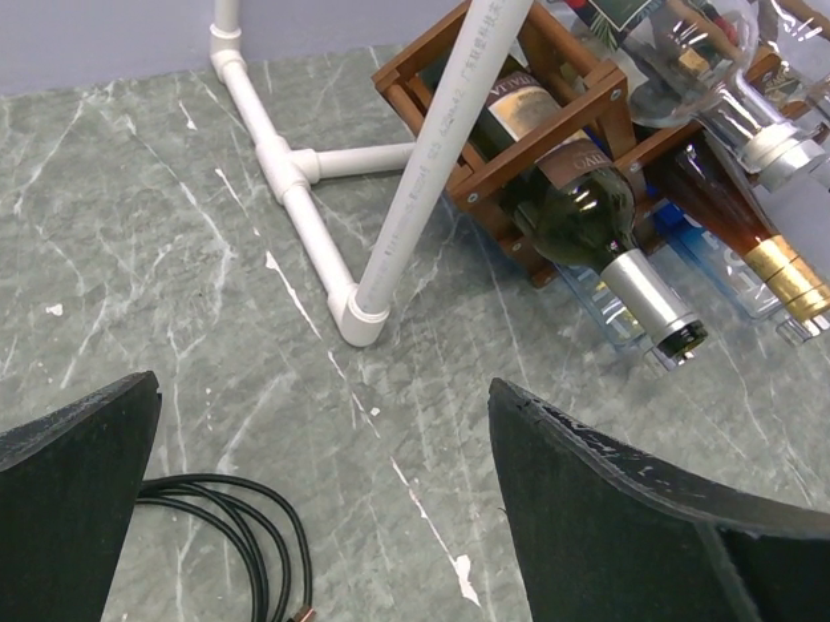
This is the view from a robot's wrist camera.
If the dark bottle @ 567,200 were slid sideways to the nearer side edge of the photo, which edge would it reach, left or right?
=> Right.
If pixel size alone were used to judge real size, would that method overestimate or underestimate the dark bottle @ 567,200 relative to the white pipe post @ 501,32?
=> Underestimate.
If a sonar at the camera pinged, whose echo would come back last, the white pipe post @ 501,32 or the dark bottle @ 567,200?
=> The dark bottle.
